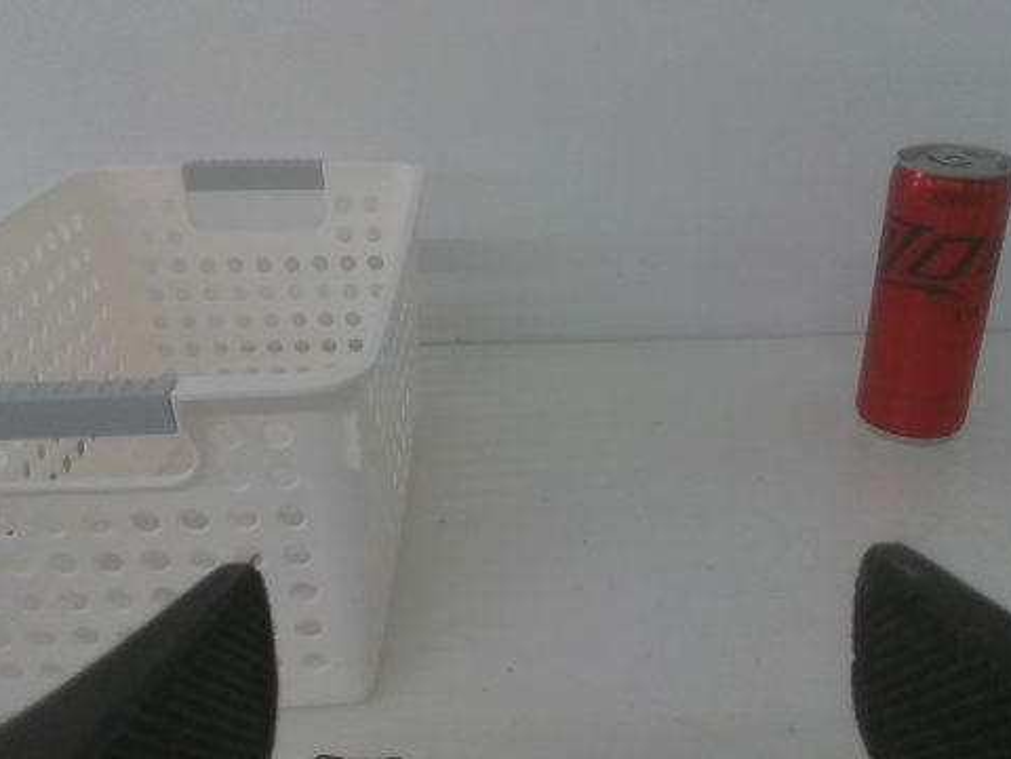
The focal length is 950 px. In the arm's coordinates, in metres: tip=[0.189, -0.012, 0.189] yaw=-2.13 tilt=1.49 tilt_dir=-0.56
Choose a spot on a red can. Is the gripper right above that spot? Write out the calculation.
Red can: at (950, 182)
Where the gripper would land: below the image
Gap right in the image ≈ 0.181 m
Gap up in the image ≈ 0.321 m
Image right, in the arm's axes = (cos(yaw), sin(yaw)) = (cos(-2.13), sin(-2.13)) = (-0.531, -0.848)
Image up, in the arm's axes = (-sin(yaw), cos(yaw)) = (0.848, -0.531)
Move = gap right * image right + gap up * image up = 0.181 * (-0.531, -0.848) + 0.321 * (0.848, -0.531) = (0.176, -0.324) m
New position = tip + move = (0.189, -0.012) + (0.176, -0.324) = (0.365, -0.336) m
Distance to move = sqrt(0.176^2 + (-0.324)^2) = 0.369 m
Lined up (within 0.02 m)? 0.369 >= 0.02, so no
